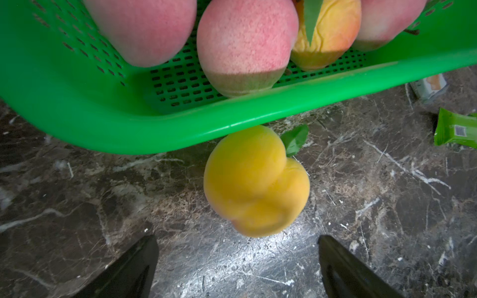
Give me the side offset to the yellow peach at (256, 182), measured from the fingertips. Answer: Right: 1.2cm
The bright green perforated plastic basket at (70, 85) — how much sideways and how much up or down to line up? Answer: Left: 8.2cm and up: 7.7cm
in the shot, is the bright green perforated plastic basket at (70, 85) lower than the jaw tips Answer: No
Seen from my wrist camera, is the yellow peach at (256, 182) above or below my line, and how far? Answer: Up: 2.2cm
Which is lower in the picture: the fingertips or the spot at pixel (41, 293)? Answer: The spot at pixel (41, 293)
